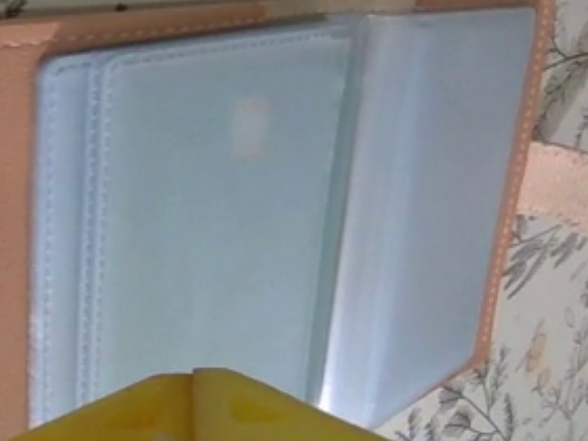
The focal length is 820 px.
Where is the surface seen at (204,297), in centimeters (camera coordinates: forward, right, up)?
(13.9, -1.5, -1.3)

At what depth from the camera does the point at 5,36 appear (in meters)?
0.099

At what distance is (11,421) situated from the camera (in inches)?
4.82

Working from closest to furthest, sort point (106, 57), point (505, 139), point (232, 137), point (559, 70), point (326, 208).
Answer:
1. point (106, 57)
2. point (232, 137)
3. point (326, 208)
4. point (505, 139)
5. point (559, 70)

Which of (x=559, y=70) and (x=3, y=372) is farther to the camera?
(x=559, y=70)

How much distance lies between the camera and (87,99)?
4.27 inches

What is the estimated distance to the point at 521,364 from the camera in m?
0.289

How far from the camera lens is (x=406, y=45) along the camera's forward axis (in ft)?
0.529

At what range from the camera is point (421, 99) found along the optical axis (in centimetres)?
17.0

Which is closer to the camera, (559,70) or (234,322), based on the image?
(234,322)

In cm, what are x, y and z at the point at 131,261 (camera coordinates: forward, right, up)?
(12.4, -2.5, -0.6)

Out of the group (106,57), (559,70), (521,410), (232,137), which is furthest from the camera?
(521,410)

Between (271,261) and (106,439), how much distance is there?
75 millimetres

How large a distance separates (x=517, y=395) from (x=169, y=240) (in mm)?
198

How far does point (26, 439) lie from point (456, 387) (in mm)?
196

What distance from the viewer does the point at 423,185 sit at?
0.183 metres

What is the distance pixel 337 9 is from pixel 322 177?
0.103 feet

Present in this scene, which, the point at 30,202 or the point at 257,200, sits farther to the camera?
the point at 257,200

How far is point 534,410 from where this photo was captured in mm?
311

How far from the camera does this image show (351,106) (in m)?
0.153

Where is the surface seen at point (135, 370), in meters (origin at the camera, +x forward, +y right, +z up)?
(0.133, -0.026, -0.024)

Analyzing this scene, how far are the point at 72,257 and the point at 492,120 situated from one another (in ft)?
0.384
